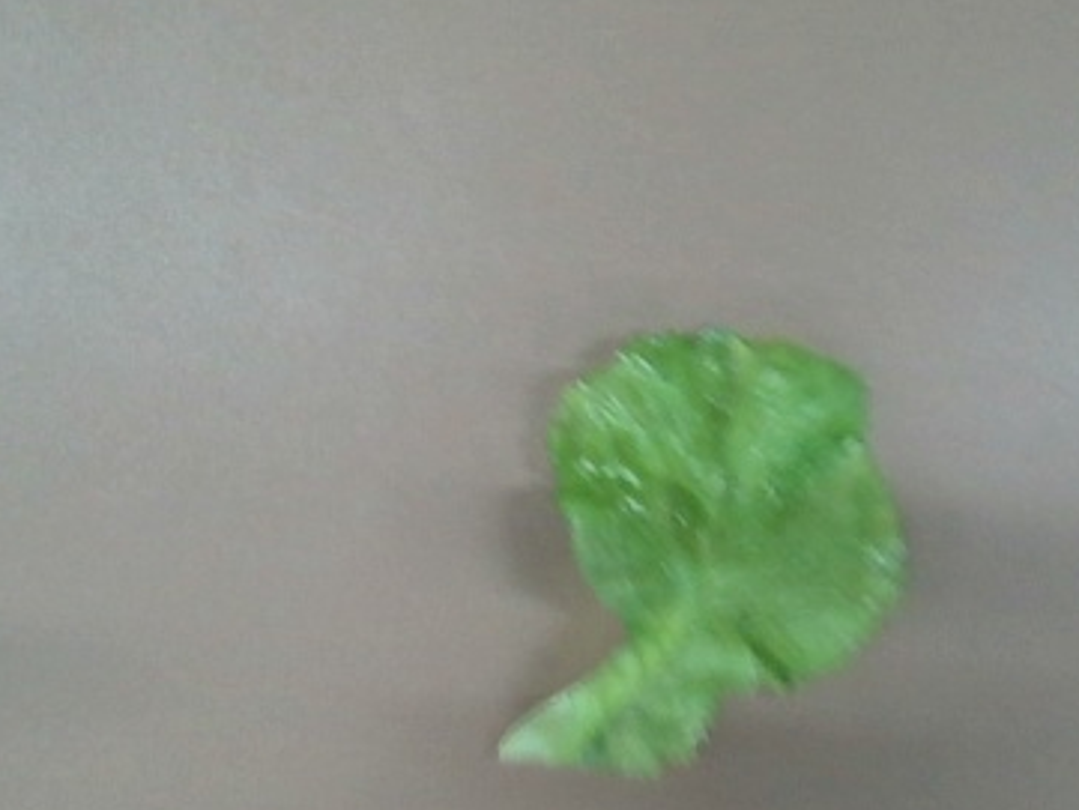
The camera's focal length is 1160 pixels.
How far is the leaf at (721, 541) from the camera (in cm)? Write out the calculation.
Physical size ≈ 14.3 cm
Edge pixels: (687, 759), (753, 342)
Apparent size = √((753 − 687)² + (759 − 342)²) = 422 px
Distance from the camera = focal length × physical size / apparent size = 1160 × 14.3 / 422 = 39.3 cm
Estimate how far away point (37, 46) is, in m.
0.348
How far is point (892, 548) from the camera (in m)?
0.389
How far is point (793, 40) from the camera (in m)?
0.373
